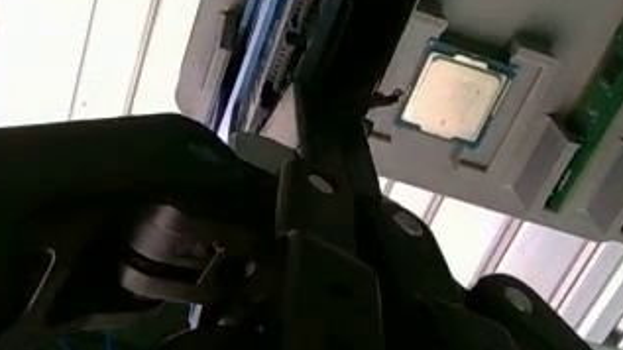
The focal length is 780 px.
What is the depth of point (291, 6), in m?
0.153
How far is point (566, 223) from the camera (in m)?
0.340
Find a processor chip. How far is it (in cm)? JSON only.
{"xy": [458, 89], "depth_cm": 29.8}
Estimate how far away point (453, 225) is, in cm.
35.1
